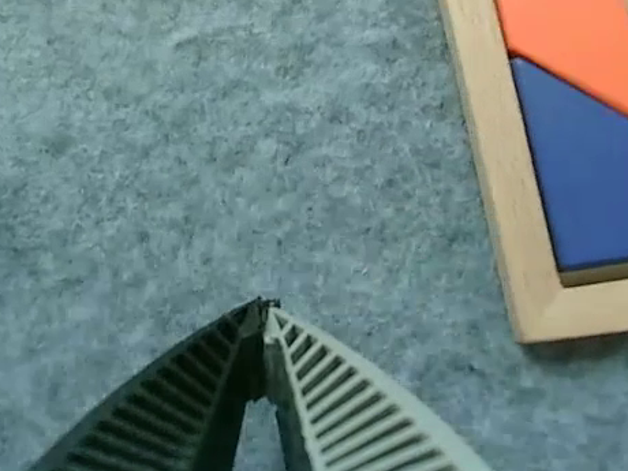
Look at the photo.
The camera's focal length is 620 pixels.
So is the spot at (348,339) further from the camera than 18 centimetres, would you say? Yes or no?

No

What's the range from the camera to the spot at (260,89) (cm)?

It's roughly 14.2 centimetres from the lens.

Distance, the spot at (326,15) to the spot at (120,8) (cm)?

I get 5.0 centimetres.

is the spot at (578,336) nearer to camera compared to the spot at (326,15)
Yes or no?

Yes

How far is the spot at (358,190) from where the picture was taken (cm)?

13.7 centimetres.

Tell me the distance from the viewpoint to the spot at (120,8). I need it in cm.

Somewhere near 14.7 centimetres.

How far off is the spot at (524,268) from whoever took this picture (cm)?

Maybe 12.4 centimetres.

